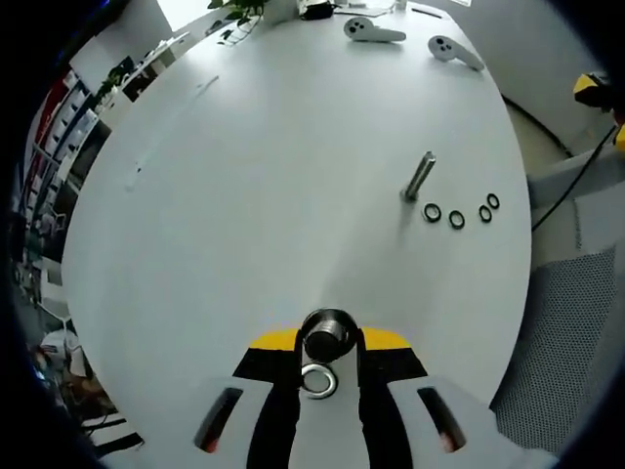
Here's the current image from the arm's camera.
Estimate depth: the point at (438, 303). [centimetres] Around 15.0 centimetres.
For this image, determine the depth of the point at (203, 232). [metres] It's about 0.189 metres away.
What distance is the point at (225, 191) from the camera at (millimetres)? 200 millimetres.
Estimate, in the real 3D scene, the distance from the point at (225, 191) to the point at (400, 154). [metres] It's about 0.189 metres.
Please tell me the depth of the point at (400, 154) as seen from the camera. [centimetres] The camera is 19.2 centimetres from the point at (400, 154).
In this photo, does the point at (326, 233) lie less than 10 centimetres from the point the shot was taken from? no
